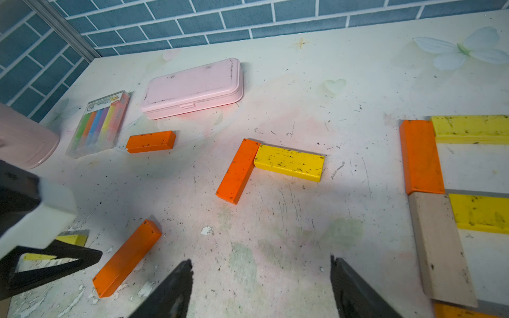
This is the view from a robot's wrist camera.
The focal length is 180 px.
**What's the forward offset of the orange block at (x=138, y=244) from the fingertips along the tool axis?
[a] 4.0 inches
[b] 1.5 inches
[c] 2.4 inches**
a

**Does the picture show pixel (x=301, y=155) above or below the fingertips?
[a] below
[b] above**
b

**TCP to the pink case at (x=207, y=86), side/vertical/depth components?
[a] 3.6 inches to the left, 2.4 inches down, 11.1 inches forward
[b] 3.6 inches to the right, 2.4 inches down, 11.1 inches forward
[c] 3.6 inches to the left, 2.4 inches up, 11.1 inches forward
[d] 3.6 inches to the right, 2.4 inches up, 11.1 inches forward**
c

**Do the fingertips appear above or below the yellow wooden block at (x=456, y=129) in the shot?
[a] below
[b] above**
a

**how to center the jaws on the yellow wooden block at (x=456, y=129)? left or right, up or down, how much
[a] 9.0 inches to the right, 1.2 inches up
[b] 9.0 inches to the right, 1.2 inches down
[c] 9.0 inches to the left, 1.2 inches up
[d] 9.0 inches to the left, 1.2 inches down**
a

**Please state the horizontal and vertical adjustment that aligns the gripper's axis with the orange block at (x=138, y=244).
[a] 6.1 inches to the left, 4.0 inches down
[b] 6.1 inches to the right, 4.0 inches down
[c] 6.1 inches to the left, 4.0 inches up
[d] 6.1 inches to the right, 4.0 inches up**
a

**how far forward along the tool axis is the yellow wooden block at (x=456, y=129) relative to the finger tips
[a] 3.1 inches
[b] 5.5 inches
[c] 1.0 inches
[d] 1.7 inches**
b

